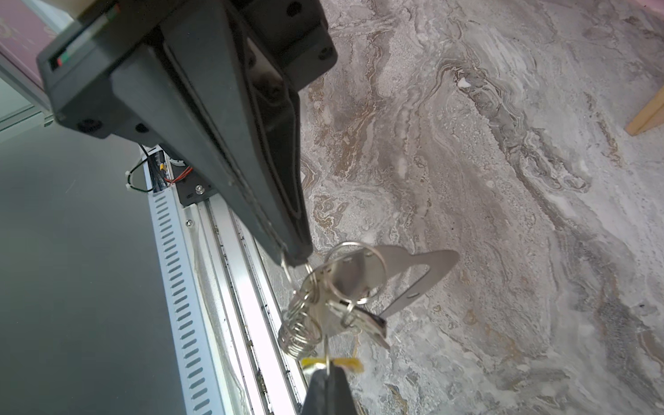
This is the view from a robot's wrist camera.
(1) What's the z-distance of the spot at (25, 277) from the camera in cm? No need to be exact. Format: JSON
Solution: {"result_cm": 43}
(2) what's the real distance the spot at (391, 393) to the spot at (351, 382)
Report lengths in cm. No need to be exact. Format: JSON
Solution: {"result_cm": 4}
(3) From the camera, how far is the spot at (465, 207) in cm? No need to be exact. Format: JSON
Solution: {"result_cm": 39}
